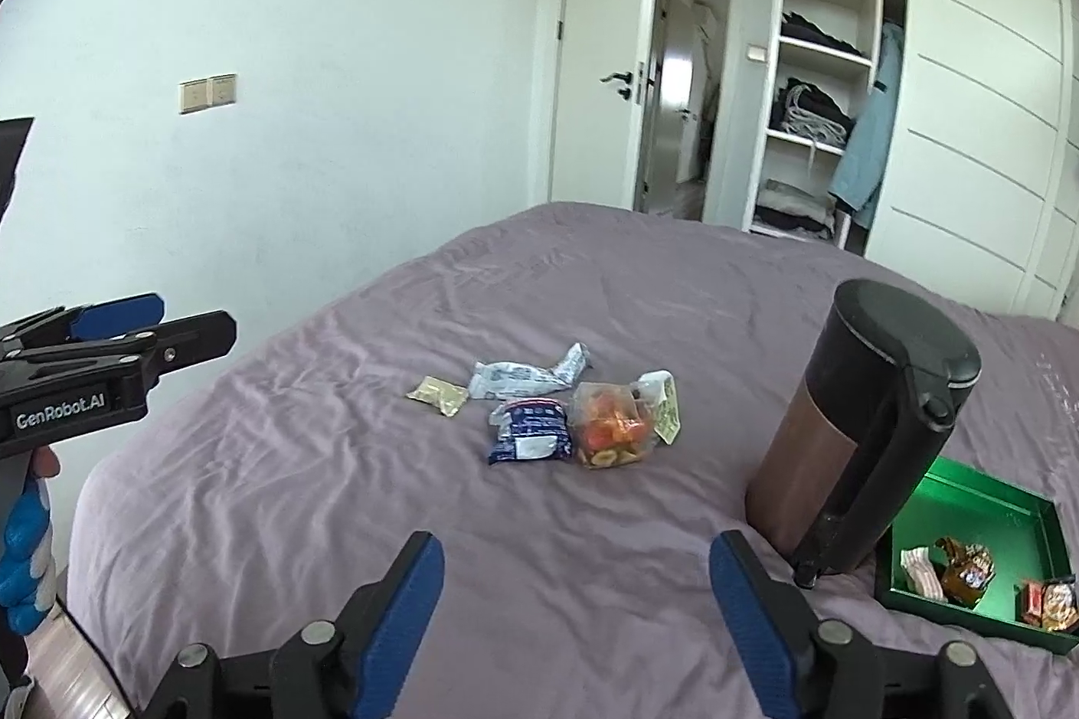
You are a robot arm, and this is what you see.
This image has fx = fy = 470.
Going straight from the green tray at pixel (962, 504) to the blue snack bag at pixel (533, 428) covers 20.1 inches.
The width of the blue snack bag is 2.5 inches.
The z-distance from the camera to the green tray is 16.3 inches.
